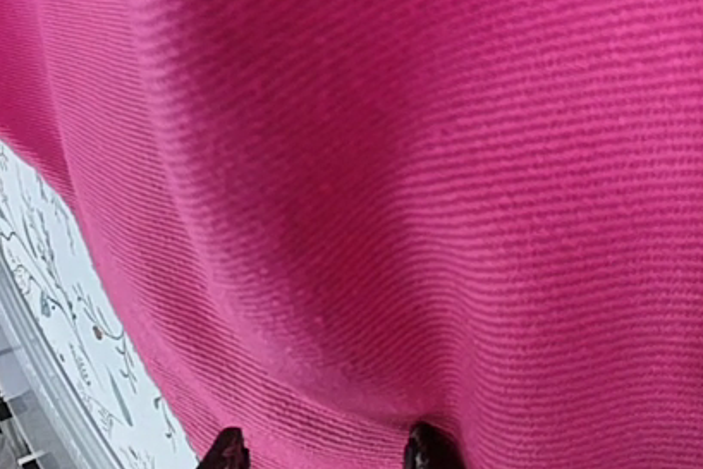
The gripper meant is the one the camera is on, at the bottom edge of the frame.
How far are the tips of the gripper jaws from the pink cloth near (428, 67)? I need it in centimeters.

6.9 cm

